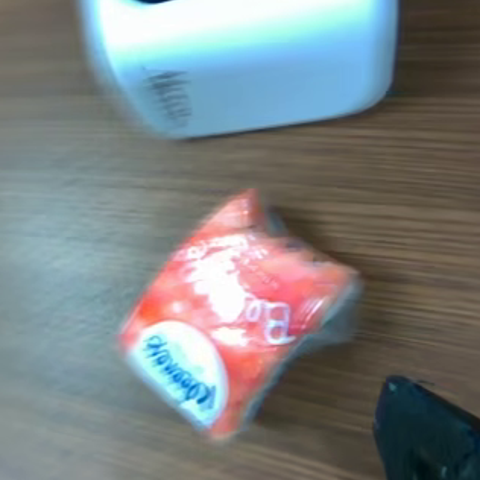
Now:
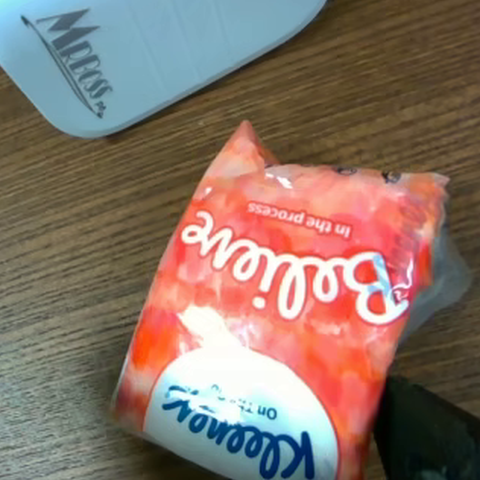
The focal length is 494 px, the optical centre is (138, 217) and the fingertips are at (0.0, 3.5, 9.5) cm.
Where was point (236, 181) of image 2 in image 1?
[229, 229]
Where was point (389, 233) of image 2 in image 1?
[300, 295]
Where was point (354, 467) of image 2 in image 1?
[232, 411]
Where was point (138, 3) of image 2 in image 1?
[221, 78]
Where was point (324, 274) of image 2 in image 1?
[254, 305]
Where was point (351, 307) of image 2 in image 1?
[262, 329]
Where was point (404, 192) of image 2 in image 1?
[320, 275]
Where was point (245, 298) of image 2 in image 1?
[206, 303]
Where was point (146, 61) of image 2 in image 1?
[222, 106]
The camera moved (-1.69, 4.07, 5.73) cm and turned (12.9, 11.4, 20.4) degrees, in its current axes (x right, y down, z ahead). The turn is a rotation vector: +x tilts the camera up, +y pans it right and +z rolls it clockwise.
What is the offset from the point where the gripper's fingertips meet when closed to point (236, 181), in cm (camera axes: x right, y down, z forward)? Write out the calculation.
In image 1: (229, 229)
Lens distortion: small
With the camera's turn undone = (229, 229) rotated by (-12.9, -11.4, -20.4) degrees = (151, 324)
Disparity in y = 324 - 181 = 143 px
Pixels from centre = 324 - 217 = 107 px
Depth = (focal length * move down - pixels from centre * move ahead) / disparity = (494 * 4.07 - 107 * 5.73) / 143 = (2010.58 - 613.11) / 143 = 1397.47 / 143 = 9.8 cm
Right of the camera = (x - centre x) * depth / focal length = (236 - 138) * 9.8 / 494 = 1.9 cm
Down from the camera = (y - centre y) * depth / focal length = (181 - 217) * 9.8 / 494 = -0.7 cm
Offset = (right, down, depth) - fingertips = (1.9, -0.7, 9.8) - (0.0, 3.5, 9.5) = (1.9, -4.2, 0.3) cm
If I closed now, would that point be between the fingertips? no
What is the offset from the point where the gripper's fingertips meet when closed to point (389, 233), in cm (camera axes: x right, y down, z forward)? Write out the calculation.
In image 1: (300, 295)
Lens distortion: small
With the camera's turn undone = (300, 295) rotated by (-12.9, -11.4, -20.4) degrees = (240, 360)
Disparity in x = 240 - 389 = -149 px
Pixels from centre = 240 - 138 = 102 px
Depth = (focal length * move right - pixels from centre * move ahead) / disparity = (494 * (-1.69) - 102 * 5.73) / (-149) = (-834.86 - 584.46) / (-149) = -1419.32 / (-149) = 9.5 cm
Right of the camera = (x - centre x) * depth / focal length = (389 - 138) * 9.5 / 494 = 4.8 cm
Down from the camera = (y - centre y) * depth / focal length = (233 - 217) * 9.5 / 494 = 0.3 cm
Offset = (right, down, depth) - fingertips = (4.8, 0.3, 9.5) - (0.0, 3.5, 9.5) = (4.8, -3.2, 0.0) cm
If I closed now, would that point be between the fingertips? no
